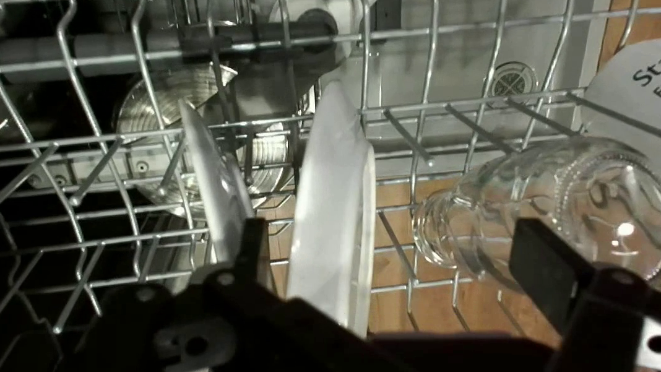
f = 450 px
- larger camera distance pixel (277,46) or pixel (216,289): pixel (277,46)
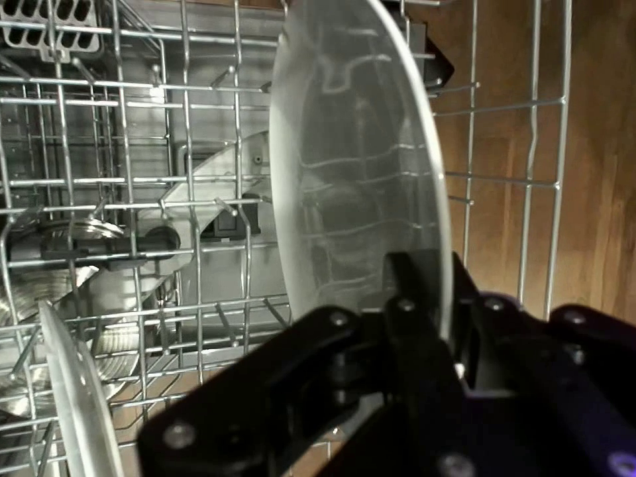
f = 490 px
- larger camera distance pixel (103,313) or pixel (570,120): pixel (570,120)
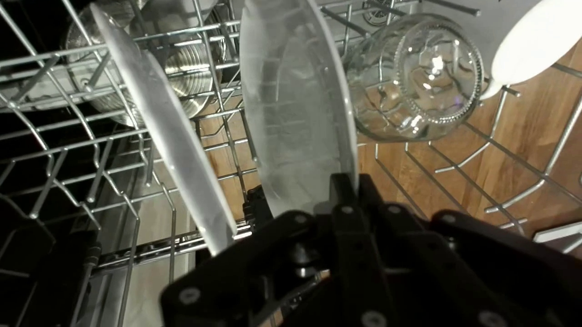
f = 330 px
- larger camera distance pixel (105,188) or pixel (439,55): pixel (105,188)
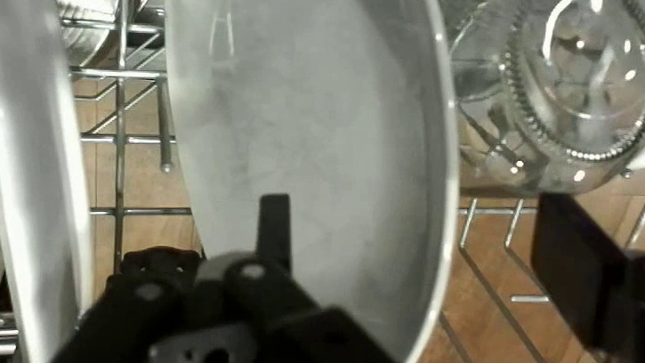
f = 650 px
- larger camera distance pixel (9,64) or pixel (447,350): pixel (447,350)
